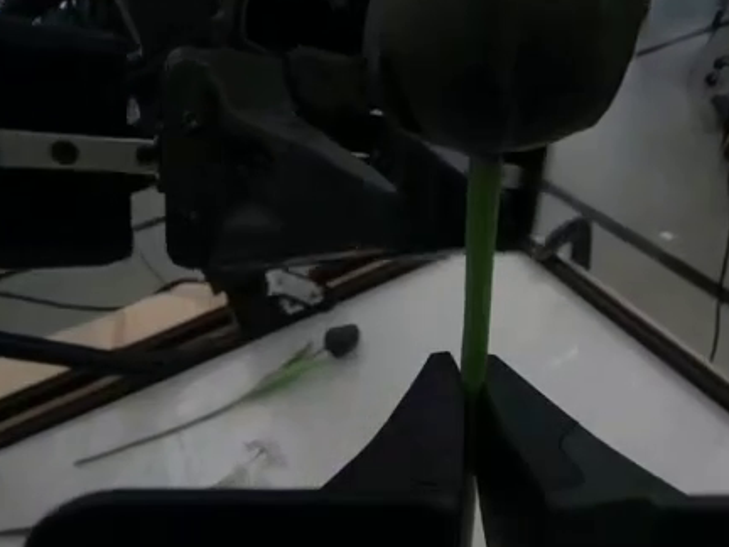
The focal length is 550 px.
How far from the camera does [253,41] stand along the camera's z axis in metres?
0.186

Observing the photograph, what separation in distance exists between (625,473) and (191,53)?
140 mm

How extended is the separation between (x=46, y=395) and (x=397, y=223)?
71.1cm

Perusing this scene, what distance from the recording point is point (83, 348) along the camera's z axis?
0.640 metres

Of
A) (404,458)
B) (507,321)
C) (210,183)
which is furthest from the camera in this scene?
(507,321)

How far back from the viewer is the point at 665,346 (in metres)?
0.576

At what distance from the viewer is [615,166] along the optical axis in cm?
245.1

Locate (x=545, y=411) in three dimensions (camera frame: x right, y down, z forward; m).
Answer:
(0.026, 0.020, 0.077)

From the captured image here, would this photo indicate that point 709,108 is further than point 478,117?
Yes

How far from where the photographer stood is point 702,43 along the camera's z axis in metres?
3.363

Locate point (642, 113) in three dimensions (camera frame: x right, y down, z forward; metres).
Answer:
(1.473, -0.847, 2.794)

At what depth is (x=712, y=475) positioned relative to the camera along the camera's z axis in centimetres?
46.8

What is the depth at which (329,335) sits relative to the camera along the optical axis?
66.6 cm

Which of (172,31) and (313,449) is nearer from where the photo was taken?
(172,31)

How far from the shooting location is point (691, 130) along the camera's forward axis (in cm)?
256.5

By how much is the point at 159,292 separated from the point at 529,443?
2.699ft

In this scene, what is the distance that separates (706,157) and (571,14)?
9.183ft
